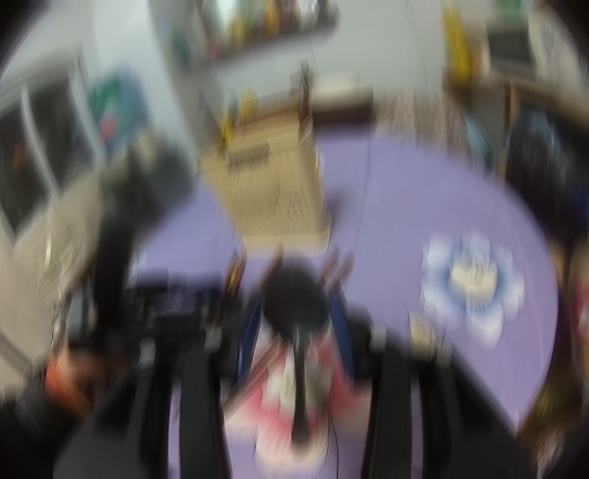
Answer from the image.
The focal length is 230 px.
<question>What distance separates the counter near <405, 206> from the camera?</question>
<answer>Around 31.6 cm.</answer>
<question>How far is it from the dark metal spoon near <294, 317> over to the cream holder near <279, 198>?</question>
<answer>Around 17.3 cm.</answer>
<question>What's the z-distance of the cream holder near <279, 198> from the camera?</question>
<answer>Around 26.4 cm.</answer>
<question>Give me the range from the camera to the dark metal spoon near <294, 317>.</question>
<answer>Around 11.7 cm.</answer>
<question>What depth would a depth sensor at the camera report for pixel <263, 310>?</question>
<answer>Around 12.0 cm.</answer>
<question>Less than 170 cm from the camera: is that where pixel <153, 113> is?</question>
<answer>Yes.</answer>
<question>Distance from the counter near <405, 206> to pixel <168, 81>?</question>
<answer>Around 109.5 cm.</answer>
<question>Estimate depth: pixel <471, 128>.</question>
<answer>Around 67.5 cm.</answer>
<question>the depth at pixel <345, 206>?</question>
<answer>Around 35.7 cm.</answer>
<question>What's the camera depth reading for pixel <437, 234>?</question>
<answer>Around 25.6 cm.</answer>
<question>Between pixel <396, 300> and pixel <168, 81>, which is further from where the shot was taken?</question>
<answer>Pixel <168, 81>.</answer>
